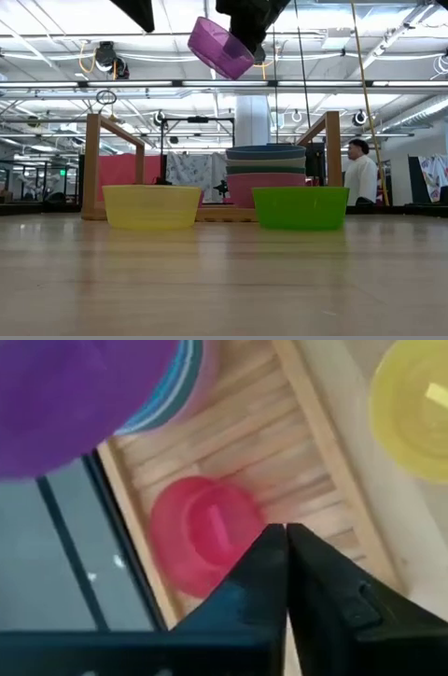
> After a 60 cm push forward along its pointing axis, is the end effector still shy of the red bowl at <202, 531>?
No
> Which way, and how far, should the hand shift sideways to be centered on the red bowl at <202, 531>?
Left by 6.7 cm
